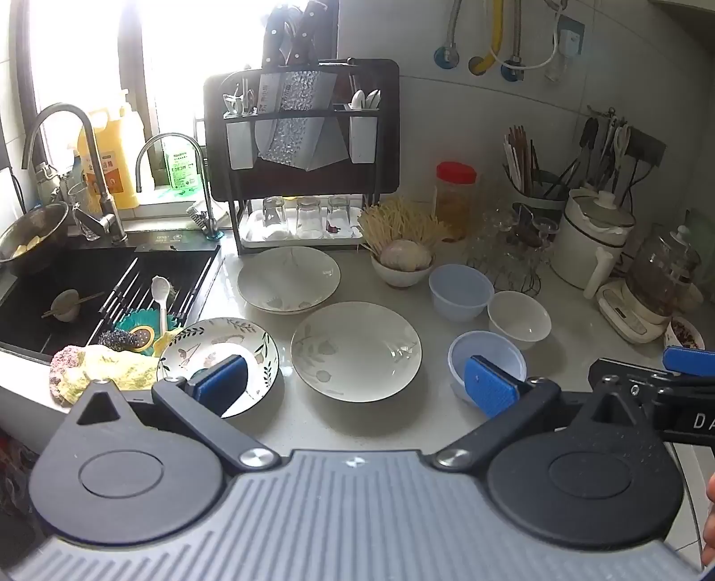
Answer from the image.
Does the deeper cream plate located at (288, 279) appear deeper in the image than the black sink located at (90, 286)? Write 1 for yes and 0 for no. 0
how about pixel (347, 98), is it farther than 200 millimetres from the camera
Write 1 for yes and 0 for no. 1
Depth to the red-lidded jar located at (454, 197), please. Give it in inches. about 28.3 inches
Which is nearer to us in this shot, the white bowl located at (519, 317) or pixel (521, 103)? the white bowl located at (519, 317)
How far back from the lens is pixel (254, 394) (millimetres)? about 428 millimetres
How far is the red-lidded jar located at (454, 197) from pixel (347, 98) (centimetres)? about 32.4 centimetres
